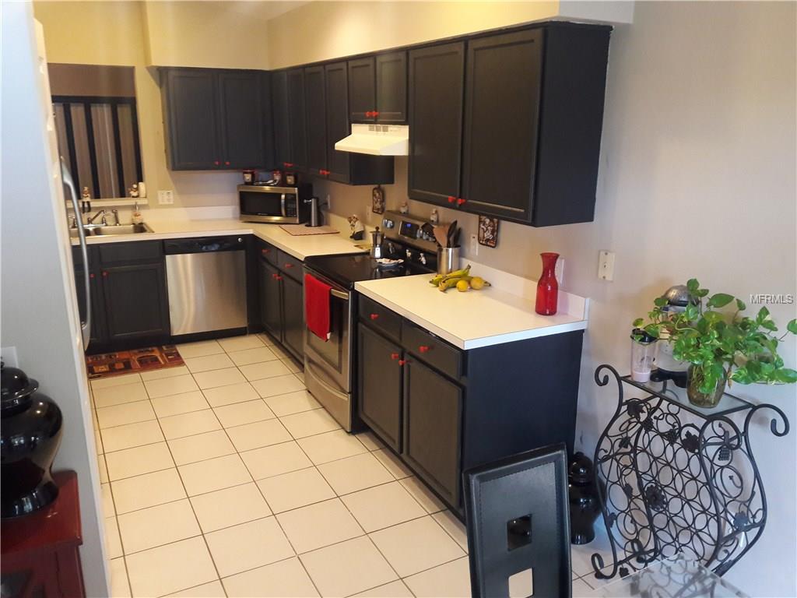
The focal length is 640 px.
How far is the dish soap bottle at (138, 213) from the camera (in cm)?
520.6
